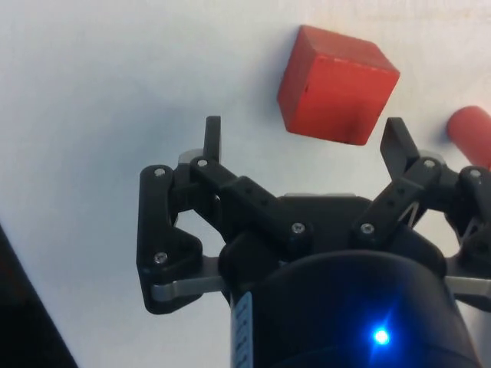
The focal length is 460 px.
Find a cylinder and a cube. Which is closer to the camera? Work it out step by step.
Cylinder: pixel (471, 133), depth ~ 31.1 cm
Cube: pixel (337, 85), depth ~ 25.7 cm
Comparison: 25.7 < 31.1
Closer to the camera: cube
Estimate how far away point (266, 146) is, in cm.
33.6
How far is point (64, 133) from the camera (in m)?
0.319
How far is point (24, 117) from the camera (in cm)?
31.0
